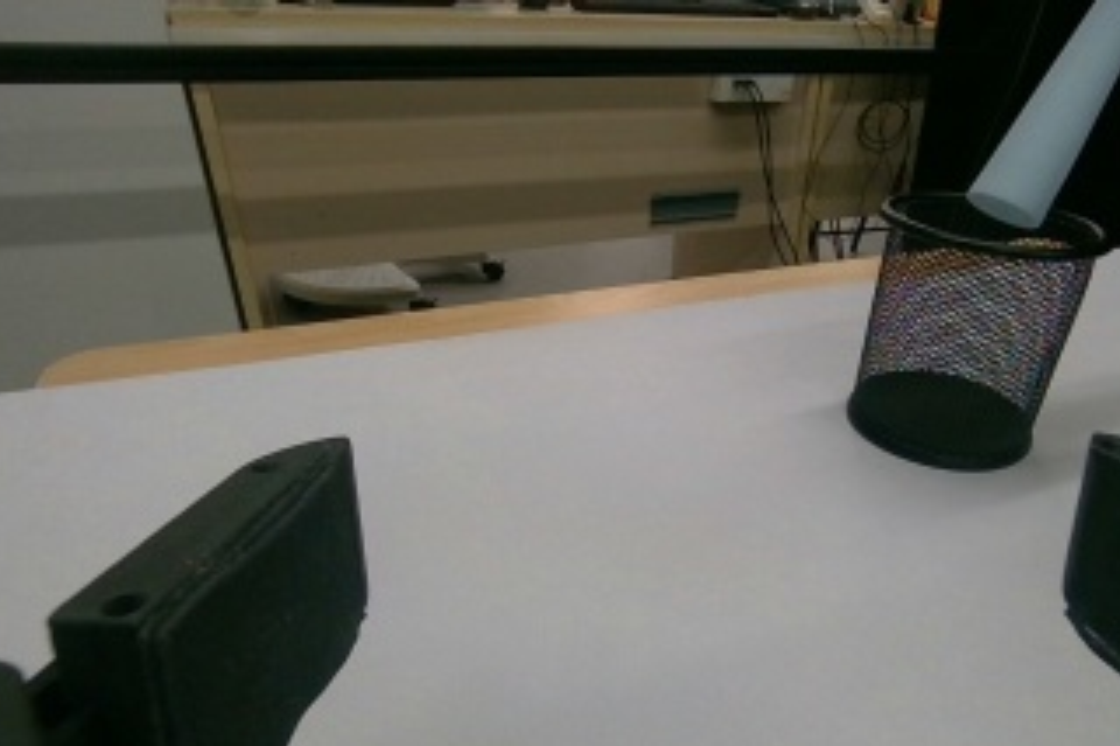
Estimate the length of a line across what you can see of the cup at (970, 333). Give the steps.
Real size ~ 7.5 cm
Opposite edges: (871, 316), (1057, 349)
Apparent size = sqrt((1057 - 871)**2 + (349 - 316)**2) = 189 px
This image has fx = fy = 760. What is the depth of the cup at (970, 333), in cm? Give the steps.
Depth = focal length * real size / apparent size = 760 * 7.5 / 189 = 30.2 cm
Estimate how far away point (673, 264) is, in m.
2.205
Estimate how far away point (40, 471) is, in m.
0.299
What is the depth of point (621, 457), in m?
0.325
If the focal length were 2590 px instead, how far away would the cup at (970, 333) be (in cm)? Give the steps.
Depth = focal length * real size / apparent size = 2590 * 7.5 / 189 = 102.8 cm
